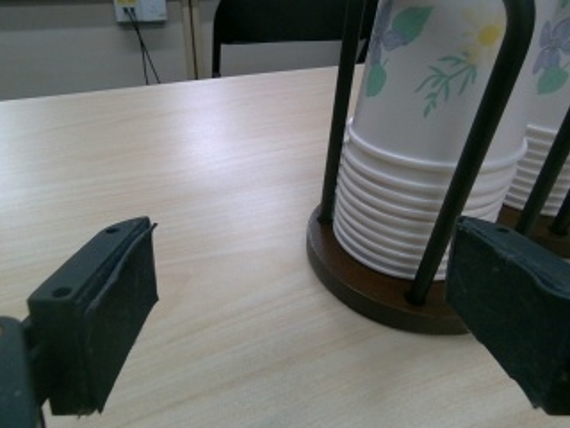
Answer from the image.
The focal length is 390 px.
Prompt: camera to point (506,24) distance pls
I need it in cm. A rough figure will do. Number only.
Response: 10

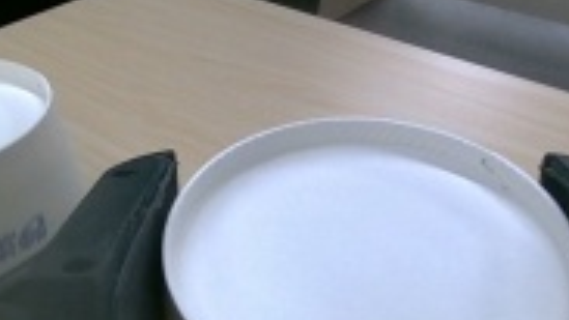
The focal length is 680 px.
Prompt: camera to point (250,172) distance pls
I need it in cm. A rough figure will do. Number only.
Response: 10

